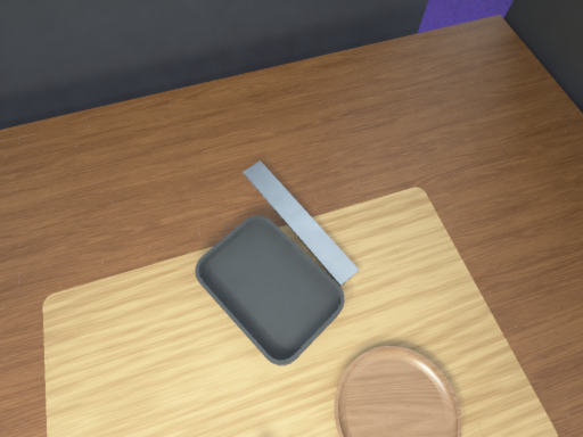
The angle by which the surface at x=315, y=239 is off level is 0 deg.
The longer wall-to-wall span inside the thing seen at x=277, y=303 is 15.7 cm.
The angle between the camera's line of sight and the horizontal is 65 deg.
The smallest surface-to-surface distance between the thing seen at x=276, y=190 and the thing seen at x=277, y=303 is 0.5 cm.
